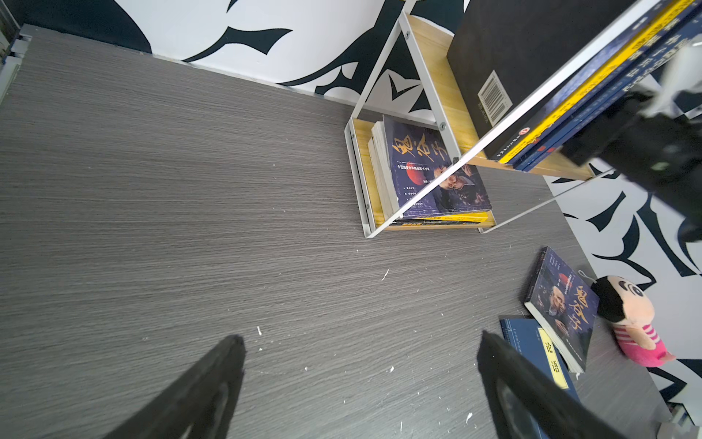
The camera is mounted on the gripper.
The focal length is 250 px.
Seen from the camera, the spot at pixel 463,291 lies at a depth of 433 mm.
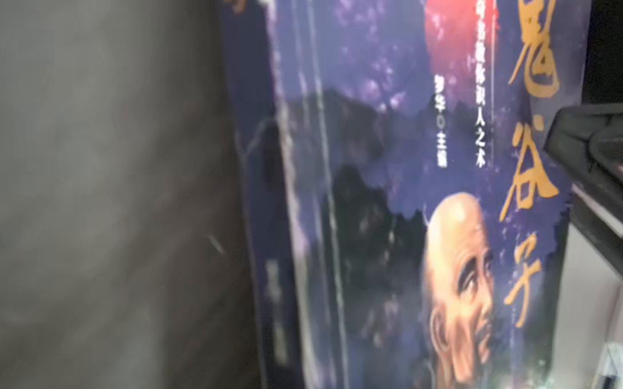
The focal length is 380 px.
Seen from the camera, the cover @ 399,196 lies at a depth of 83 mm.
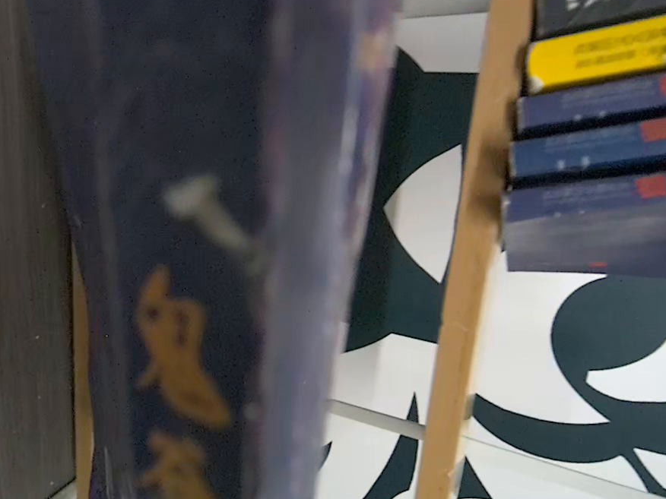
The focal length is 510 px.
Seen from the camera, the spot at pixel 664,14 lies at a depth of 144 mm.
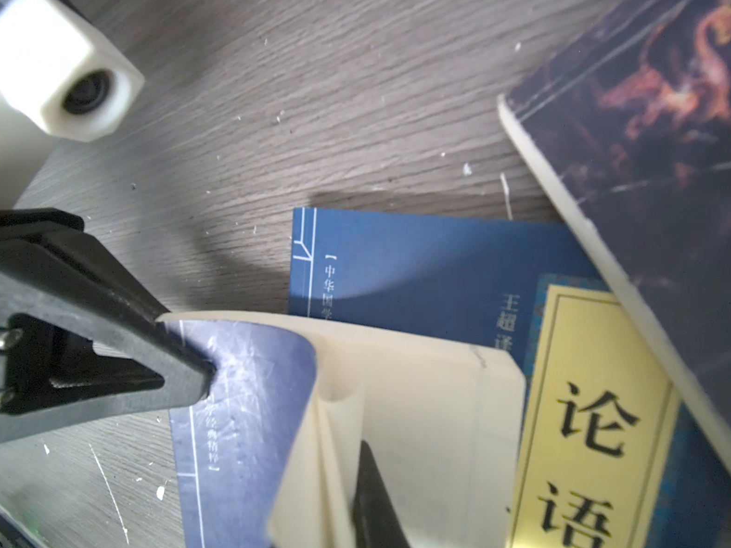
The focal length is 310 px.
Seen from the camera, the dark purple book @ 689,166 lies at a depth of 67 mm.
